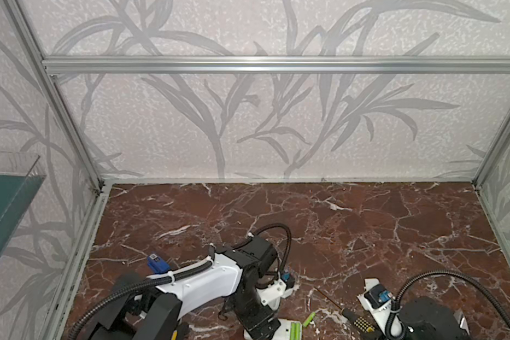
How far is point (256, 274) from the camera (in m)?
0.734
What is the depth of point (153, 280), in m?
0.550
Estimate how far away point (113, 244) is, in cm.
110.2
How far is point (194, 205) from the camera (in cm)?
119.7
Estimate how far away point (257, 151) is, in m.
1.209
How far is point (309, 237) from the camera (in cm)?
111.7
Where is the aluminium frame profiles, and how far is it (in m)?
(105, 185), 1.279 m
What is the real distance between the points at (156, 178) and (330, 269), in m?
0.634
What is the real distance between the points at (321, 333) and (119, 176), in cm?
80.0
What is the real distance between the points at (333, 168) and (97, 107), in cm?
70.2
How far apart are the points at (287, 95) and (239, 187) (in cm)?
32.3
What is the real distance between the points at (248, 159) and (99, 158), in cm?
45.0
